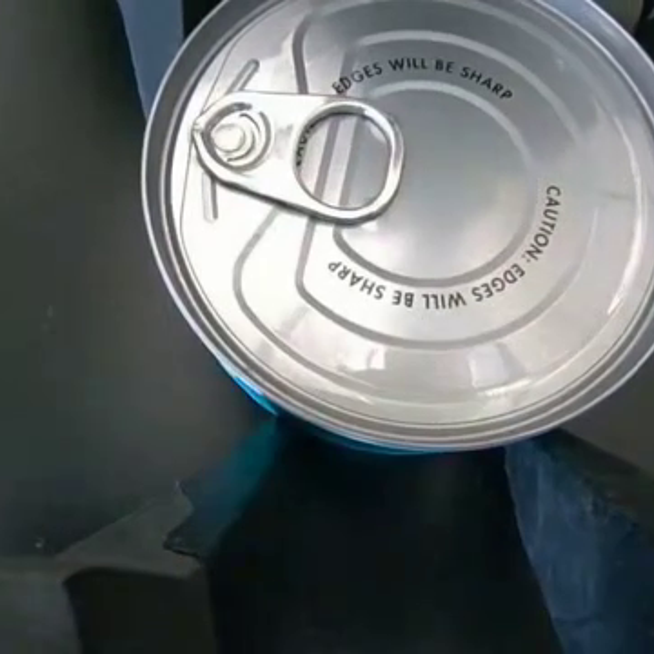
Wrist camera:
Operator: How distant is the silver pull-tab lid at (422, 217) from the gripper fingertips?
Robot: ~0.043 m.
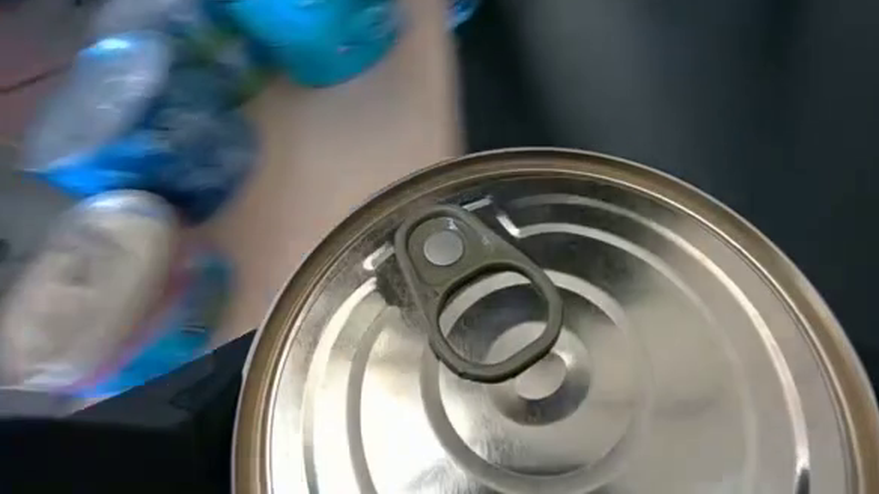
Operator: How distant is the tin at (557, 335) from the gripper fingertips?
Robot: ~0.035 m.
